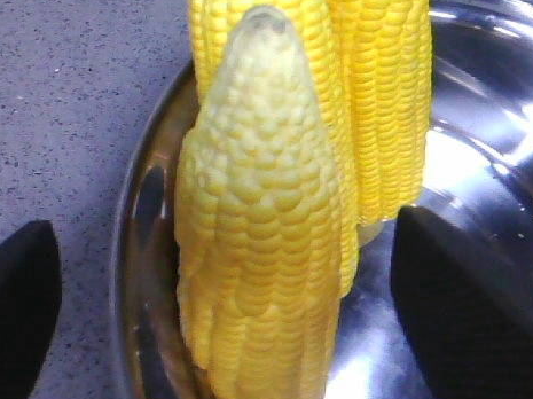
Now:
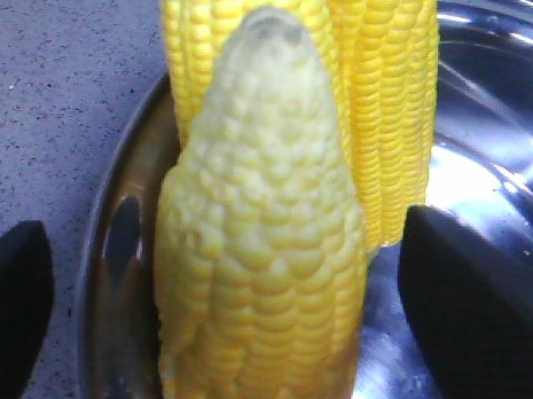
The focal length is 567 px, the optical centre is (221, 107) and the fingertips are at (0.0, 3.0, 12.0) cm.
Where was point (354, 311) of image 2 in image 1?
[328, 245]
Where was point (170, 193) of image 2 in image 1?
[188, 147]
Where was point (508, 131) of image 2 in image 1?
[499, 117]
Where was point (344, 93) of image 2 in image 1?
[344, 79]
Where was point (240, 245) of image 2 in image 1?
[238, 185]
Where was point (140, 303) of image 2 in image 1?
[164, 250]
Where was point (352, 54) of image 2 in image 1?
[350, 46]
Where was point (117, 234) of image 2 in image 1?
[145, 197]
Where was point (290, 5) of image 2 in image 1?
[292, 2]
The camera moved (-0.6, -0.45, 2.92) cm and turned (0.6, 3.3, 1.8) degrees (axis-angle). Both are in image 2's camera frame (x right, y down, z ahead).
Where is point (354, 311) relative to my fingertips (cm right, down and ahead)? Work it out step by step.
Same point in image 1: (328, 245)
Lens distortion: small
Corrected for the turn = (328, 245) rotated by (-0.6, -3.3, -1.8) degrees = (299, 247)
Shift in y = 247 - 311 = -64 px
Pixels from centre = 247 - 107 = 140 px
Depth = (focal length * move down - pixels from centre * move ahead) / shift = (567 * (-0.45) - 140 * 2.92) / (-64) = (-255.15 - 408.8) / (-64) = -663.95 / (-64) = 10.4 cm
Right of the camera = (x - centre x) * depth / focal length = (354 - 221) * 10.4 / 567 = 2.4 cm
Down from the camera = (y - centre y) * depth / focal length = (311 - 107) * 10.4 / 567 = 3.7 cm
From the fingertips = (right, down, depth) - fingertips = (2.4, 3.7, 10.4) - (0.0, 3.0, 12.0) = (2.4, 0.7, -1.6) cm
Between the fingers? maybe
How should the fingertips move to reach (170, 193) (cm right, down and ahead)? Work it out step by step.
Same point in image 1: (188, 147)
Lens distortion: small
Corrected for the turn = (188, 147) rotated by (-0.6, -3.3, -1.8) degrees = (156, 155)
Shift in y = 155 - 193 = -38 px
Pixels from centre = 155 - 107 = 48 px
Depth = (focal length * move down - pixels from centre * move ahead) / shift = (567 * (-0.45) - 48 * 2.92) / (-38) = (-255.15 - 140.16) / (-38) = -395.31 / (-38) = 10.4 cm
Right of the camera = (x - centre x) * depth / focal length = (170 - 221) * 10.4 / 567 = -0.9 cm
Down from the camera = (y - centre y) * depth / focal length = (193 - 107) * 10.4 / 567 = 1.6 cm
From the fingertips = (right, down, depth) - fingertips = (-0.9, 1.6, 10.4) - (0.0, 3.0, 12.0) = (-0.9, -1.4, -1.6) cm
Between the fingers? no
